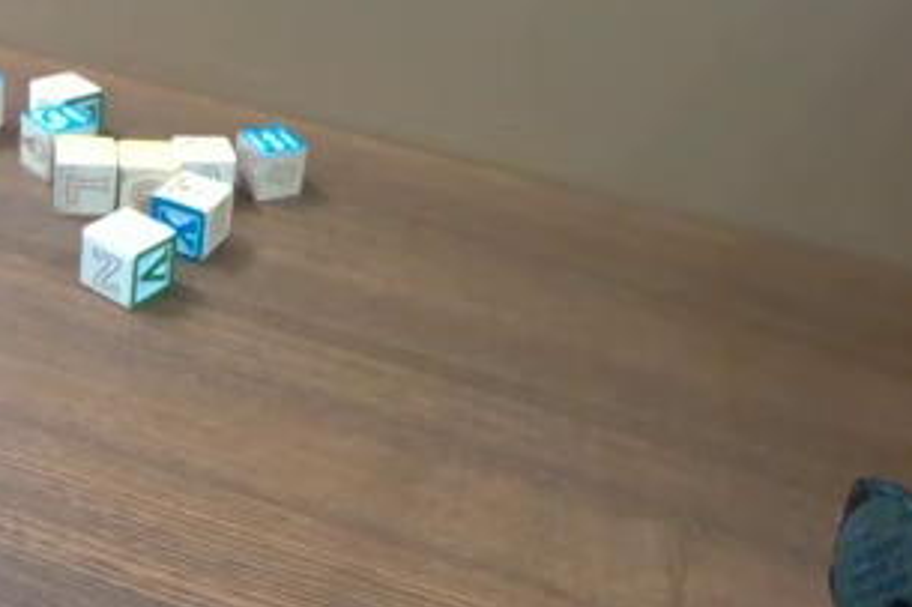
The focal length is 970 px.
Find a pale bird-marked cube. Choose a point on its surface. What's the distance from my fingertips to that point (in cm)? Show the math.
Where the fingertips would meet: pixel (365, 523), depth ≈ 9.5 cm
Pale bird-marked cube: pixel (127, 255), depth ≈ 41.9 cm
Ahead = object depth − fingertip depth = 41.9 − 9.5 = 32.4 cm
Right of the fingertips ≈ -10.4 cm
Down from the fingertips ≈ 0.3 cm
Straight-line distance = √(ahead² + right² + down²) = √(32.4² + (-10.4)² + 0.3²) = 34.0 cm
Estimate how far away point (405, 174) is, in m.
0.604
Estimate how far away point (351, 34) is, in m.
0.629
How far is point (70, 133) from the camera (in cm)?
50.5
